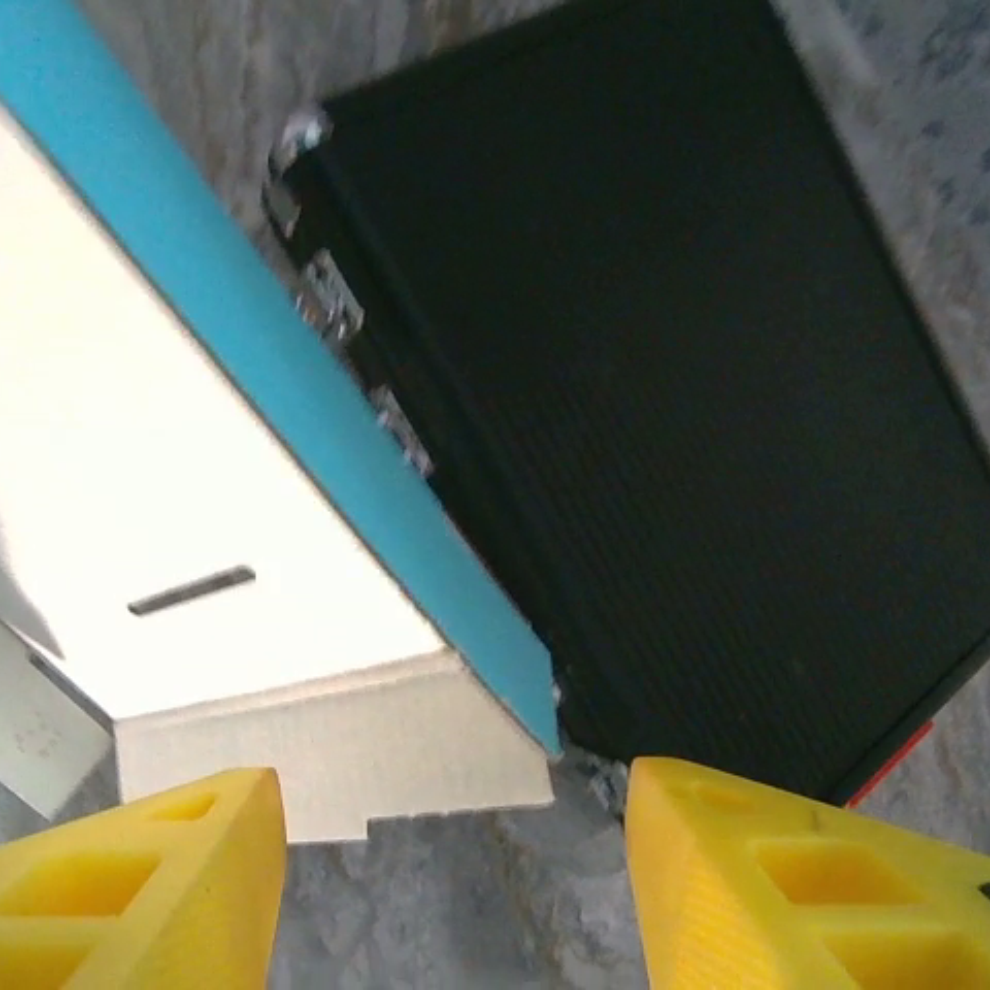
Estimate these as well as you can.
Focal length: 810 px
Looking at the black case located at (x=673, y=351) and the box located at (x=322, y=743), the one lying farther from the gripper's fingertips is the black case.
For the black case located at (x=673, y=351) versus the short dark slit in the camera frame, the vertical direction is up.
Horizontal move in the image needed to bring the black case located at (x=673, y=351) to the short dark slit: left.
Distance to the camera of the black case located at (x=673, y=351), compared with the short dark slit: farther.
